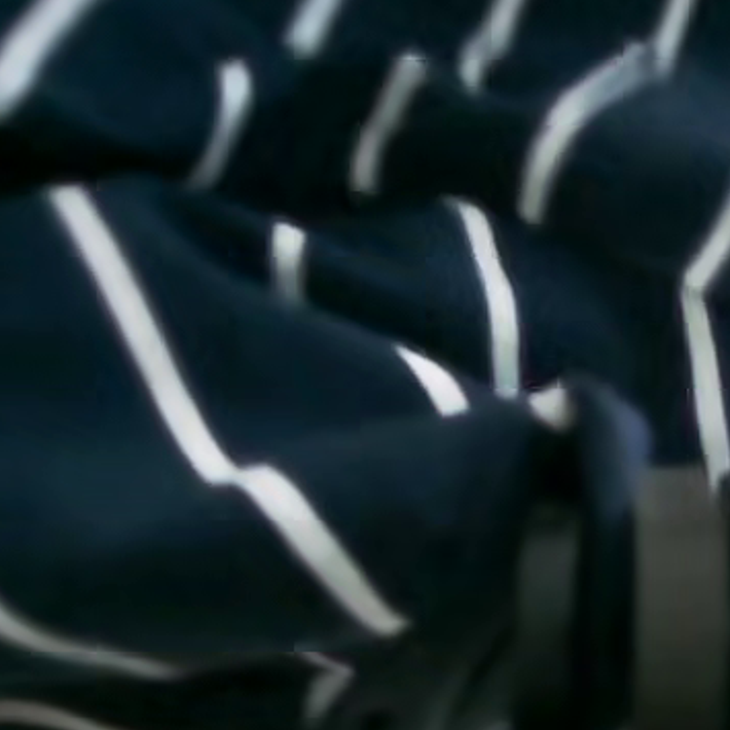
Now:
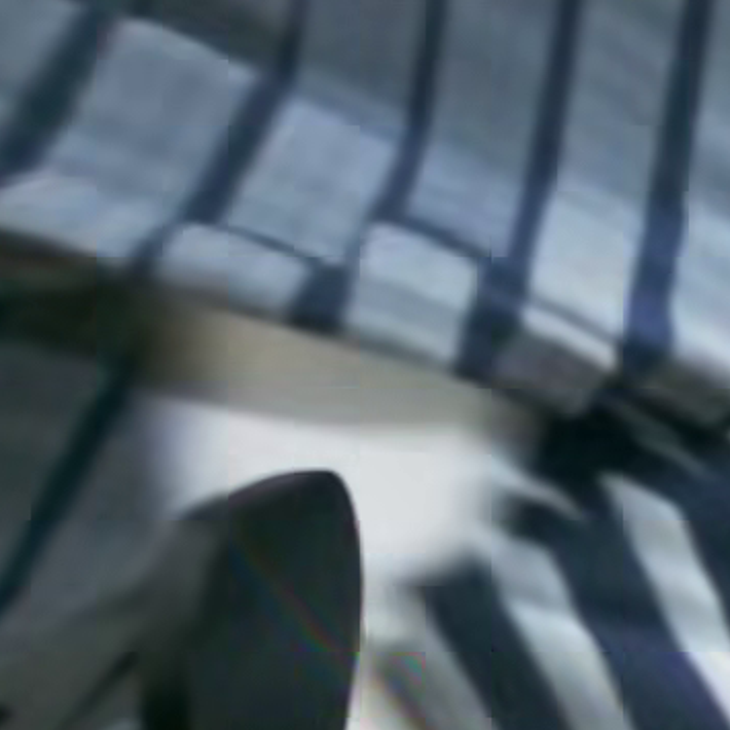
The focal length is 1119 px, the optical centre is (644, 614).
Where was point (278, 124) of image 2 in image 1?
out of view
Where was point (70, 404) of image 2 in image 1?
out of view
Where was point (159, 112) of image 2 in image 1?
out of view
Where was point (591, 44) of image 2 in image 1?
out of view
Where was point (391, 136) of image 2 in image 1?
out of view
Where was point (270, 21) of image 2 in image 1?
out of view
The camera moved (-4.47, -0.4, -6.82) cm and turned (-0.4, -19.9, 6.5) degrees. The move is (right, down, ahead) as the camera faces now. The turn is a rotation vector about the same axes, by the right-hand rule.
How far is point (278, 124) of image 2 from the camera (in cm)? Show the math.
Same point in image 1: out of view, so can't triangulate
Estimated depth ≈ 21.6 cm
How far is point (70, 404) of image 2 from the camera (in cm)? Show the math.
Same point in image 1: out of view, so can't triangulate
Estimated depth ≈ 21.6 cm
